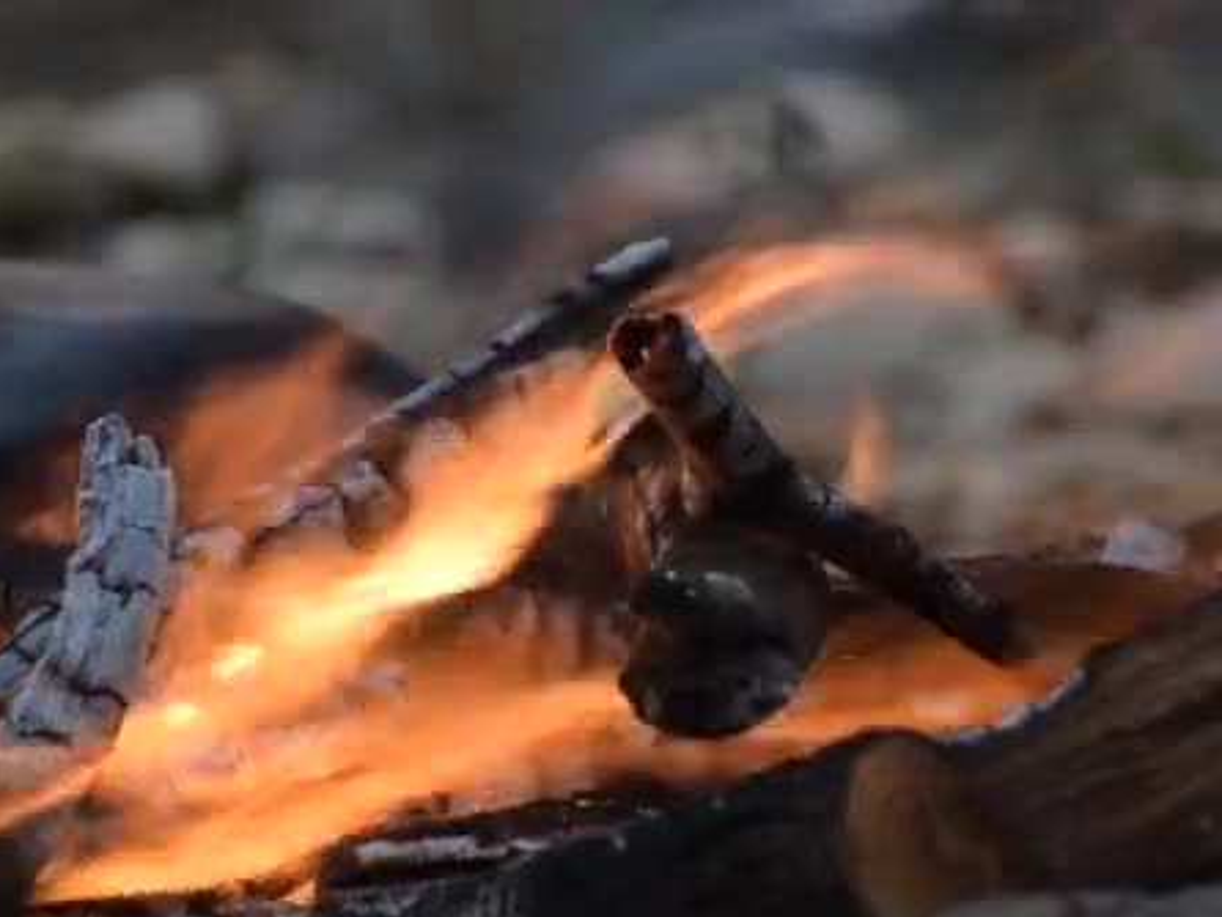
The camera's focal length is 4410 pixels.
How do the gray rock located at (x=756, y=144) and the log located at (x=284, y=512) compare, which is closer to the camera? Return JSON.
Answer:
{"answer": "log"}
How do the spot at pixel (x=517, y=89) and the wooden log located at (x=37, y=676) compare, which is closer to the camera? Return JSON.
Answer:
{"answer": "wooden log located at (x=37, y=676)"}
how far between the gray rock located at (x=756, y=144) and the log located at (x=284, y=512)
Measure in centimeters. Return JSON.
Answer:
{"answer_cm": 112}
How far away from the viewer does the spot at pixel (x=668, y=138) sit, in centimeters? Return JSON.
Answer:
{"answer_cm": 254}
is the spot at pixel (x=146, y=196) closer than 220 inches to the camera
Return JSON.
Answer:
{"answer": true}
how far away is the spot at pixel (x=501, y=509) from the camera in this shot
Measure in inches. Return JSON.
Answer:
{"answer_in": 58}
